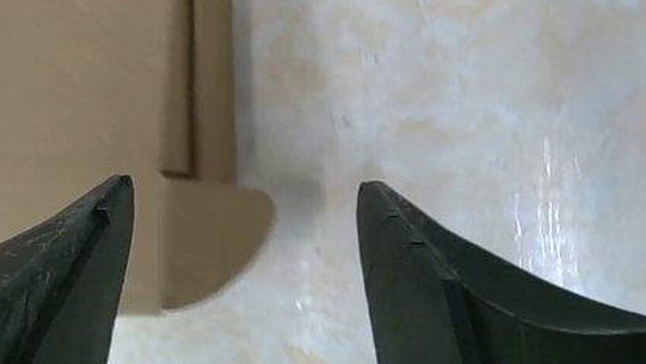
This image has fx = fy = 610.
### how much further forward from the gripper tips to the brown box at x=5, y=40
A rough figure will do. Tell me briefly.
Something like 15 centimeters.

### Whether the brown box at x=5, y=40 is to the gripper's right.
No.

